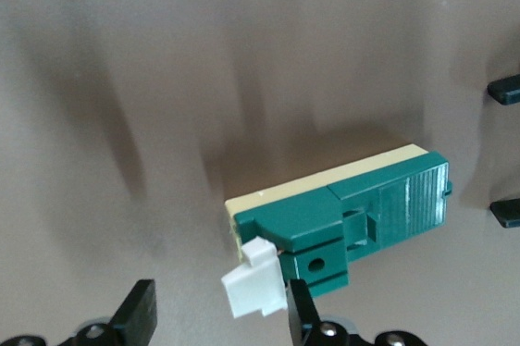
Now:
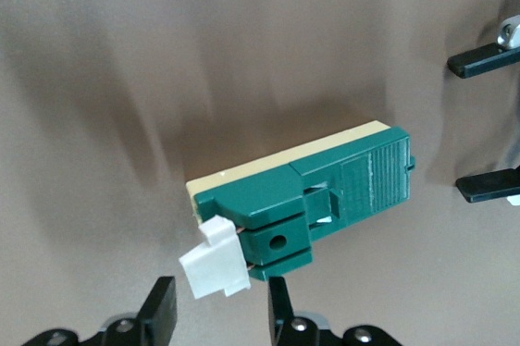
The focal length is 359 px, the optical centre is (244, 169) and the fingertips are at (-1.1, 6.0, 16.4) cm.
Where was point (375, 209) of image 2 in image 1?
[410, 233]
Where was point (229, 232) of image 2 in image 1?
[270, 254]
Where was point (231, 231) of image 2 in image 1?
[272, 253]
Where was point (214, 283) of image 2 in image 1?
[252, 302]
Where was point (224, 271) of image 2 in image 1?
[263, 292]
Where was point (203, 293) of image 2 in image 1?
[241, 312]
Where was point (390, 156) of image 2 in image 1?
[428, 182]
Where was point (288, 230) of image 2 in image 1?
[326, 254]
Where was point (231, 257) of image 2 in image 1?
[271, 279]
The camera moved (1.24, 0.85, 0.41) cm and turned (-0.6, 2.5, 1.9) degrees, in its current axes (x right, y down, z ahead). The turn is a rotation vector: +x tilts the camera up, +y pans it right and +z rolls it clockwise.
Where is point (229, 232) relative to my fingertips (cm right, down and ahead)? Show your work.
Match in image 1: (270, 254)
Lens distortion: small
Without the rotation = (270, 254) rotated by (0.6, -2.5, -1.9) degrees = (257, 249)
Shift in x = 257 − 229 = 28 px
Pixels from centre = 257 − 244 = 13 px
Depth = (focal length × move right − pixels from centre × move ahead) / shift = (359 × 1.24 − 13 × 0.41) / 28 = (445.16 − 5.33) / 28 = 439.83 / 28 = 15.7 cm
Right of the camera = (x − centre x) × depth / focal length = (229 − 244) × 15.7 / 359 = -0.7 cm
Down from the camera = (y − centre y) × depth / focal length = (232 − 169) × 15.7 / 359 = 2.8 cm
Offset = (right, down, depth) − fingertips = (-0.7, 2.8, 15.7) − (-1.1, 6.0, 16.4) = (0.4, -3.2, -0.7) cm
Would closing now pinch that exact spot? no
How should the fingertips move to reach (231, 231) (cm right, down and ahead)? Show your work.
Match in image 1: (272, 253)
Lens distortion: small
Without the rotation = (272, 253) rotated by (0.6, -2.5, -1.9) degrees = (259, 248)
Shift in x = 259 − 231 = 28 px
Pixels from centre = 259 − 244 = 15 px
Depth = (focal length × move right − pixels from centre × move ahead) / shift = (359 × 1.24 − 15 × 0.41) / 28 = (445.16 − 6.15) / 28 = 439.01 / 28 = 15.7 cm
Right of the camera = (x − centre x) × depth / focal length = (231 − 244) × 15.7 / 359 = -0.6 cm
Down from the camera = (y − centre y) × depth / focal length = (231 − 169) × 15.7 / 359 = 2.7 cm
Offset = (right, down, depth) − fingertips = (-0.6, 2.7, 15.7) − (-1.1, 6.0, 16.4) = (0.5, -3.3, -0.7) cm
Would closing now pinch that exact spot? no
